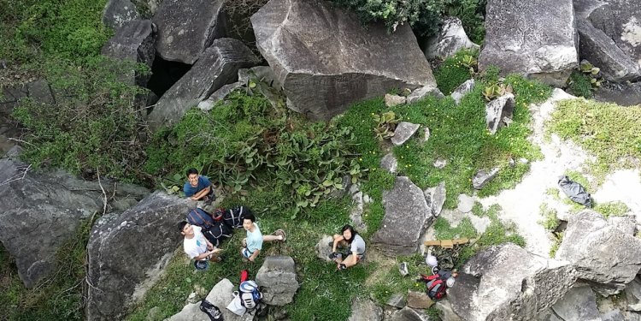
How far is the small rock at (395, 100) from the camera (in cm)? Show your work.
Opposite edges: (384, 101), (406, 98)
Physical size ≈ 43.1 cm
Size in pixels = √((406 − 384)² + (101 − 98)²) = 22 px
Focal length ≈ 500 px
Depth = focal length × physical size ÷ size in pixels = 500 × 43.1 ÷ 22 = 979.5 cm
